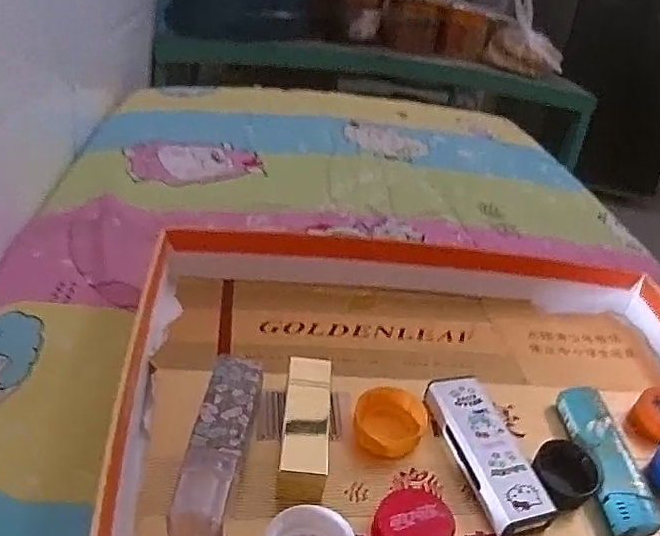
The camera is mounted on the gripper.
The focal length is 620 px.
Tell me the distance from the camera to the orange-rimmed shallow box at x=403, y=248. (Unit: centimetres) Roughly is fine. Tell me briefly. Depth: 35 cm.
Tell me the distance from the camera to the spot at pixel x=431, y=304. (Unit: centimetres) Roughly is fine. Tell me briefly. Depth: 35 cm.
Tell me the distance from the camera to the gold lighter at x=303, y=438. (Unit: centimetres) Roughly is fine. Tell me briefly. Depth: 22 cm.
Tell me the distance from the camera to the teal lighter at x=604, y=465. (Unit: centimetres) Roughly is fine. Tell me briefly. Depth: 24 cm.
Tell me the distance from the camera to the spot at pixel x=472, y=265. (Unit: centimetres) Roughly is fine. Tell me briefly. Depth: 36 cm.
